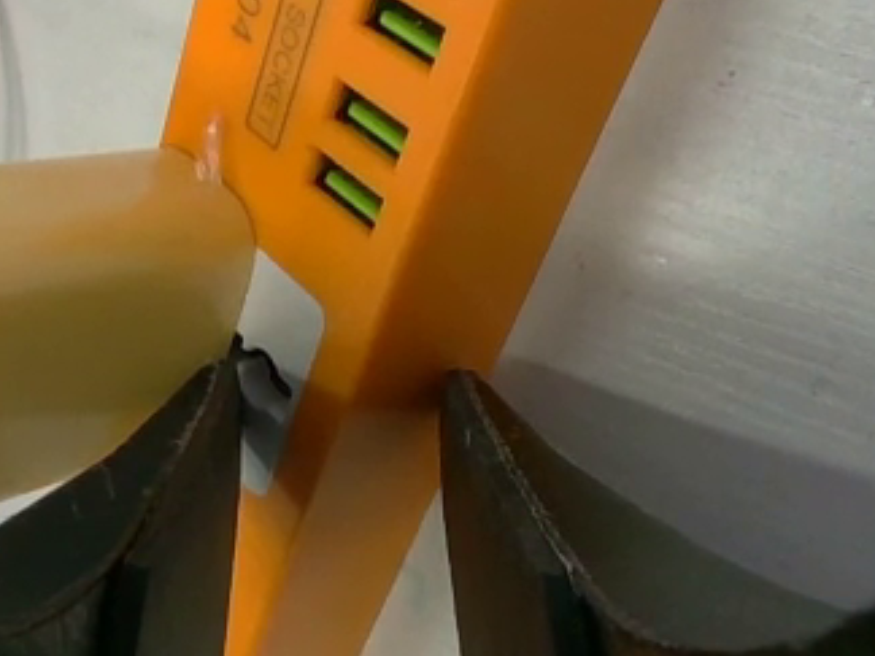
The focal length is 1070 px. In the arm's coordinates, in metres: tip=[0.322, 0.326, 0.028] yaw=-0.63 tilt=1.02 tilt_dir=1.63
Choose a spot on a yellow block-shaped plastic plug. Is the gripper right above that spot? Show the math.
Yellow block-shaped plastic plug: at (49, 317)
Going straight down, the gripper lands at: (343, 395)
Error right in the image ≈ -0.009 m
Error up in the image ≈ 0.016 m
Image right, in the arm's axes = (cos(yaw), sin(yaw)) = (cos(-0.63), sin(-0.63)) = (0.808, -0.589)
Image up, in the arm's axes = (-sin(yaw), cos(yaw)) = (0.589, 0.808)
Move = error right * image right + error up * image up = -0.009 * (0.808, -0.589) + 0.016 * (0.589, 0.808) = (0.002, 0.018) m
Target = tip + move = (0.322, 0.326) + (0.002, 0.018) = (0.324, 0.344) m
Length of the move = sqrt(0.002^2 + 0.018^2) = 0.018 m
Lined up (within 0.02 m)? 0.018 < 0.02, so yes
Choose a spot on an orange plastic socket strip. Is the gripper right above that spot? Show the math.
Orange plastic socket strip: at (468, 90)
Going straight down, the gripper lands at: (343, 395)
Error right in the image ≈ 0.029 m
Error up in the image ≈ 0.041 m
Image right, in the arm's axes = (cos(yaw), sin(yaw)) = (cos(-0.63), sin(-0.63)) = (0.808, -0.589)
Image up, in the arm's axes = (-sin(yaw), cos(yaw)) = (0.589, 0.808)
Move = error right * image right + error up * image up = 0.029 * (0.808, -0.589) + 0.041 * (0.589, 0.808) = (0.048, 0.016) m
Target = tip + move = (0.322, 0.326) + (0.048, 0.016) = (0.370, 0.342) m
Length of the move = sqrt(0.048^2 + 0.016^2) = 0.051 m
Lined up (within 0.02 m)? 0.051 >= 0.02, so no
